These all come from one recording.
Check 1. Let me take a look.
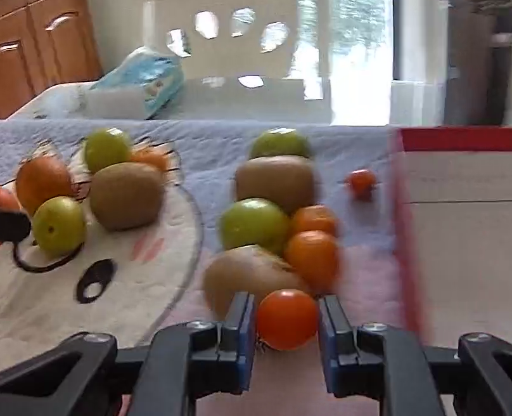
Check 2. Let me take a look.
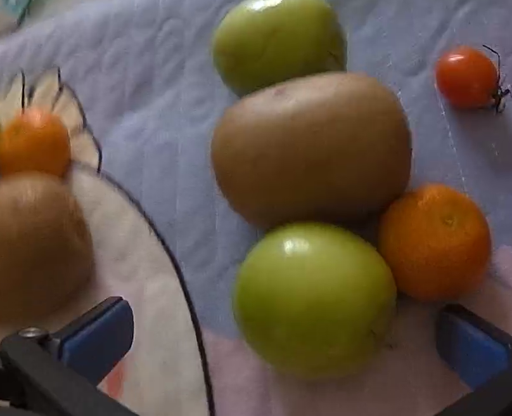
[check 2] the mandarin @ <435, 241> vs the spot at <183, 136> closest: the mandarin @ <435, 241>
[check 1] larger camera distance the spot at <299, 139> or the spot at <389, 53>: the spot at <389, 53>
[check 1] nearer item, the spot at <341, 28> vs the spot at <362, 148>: the spot at <362, 148>
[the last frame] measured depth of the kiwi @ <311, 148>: 0.14 metres
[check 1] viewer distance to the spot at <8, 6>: 1.45 metres
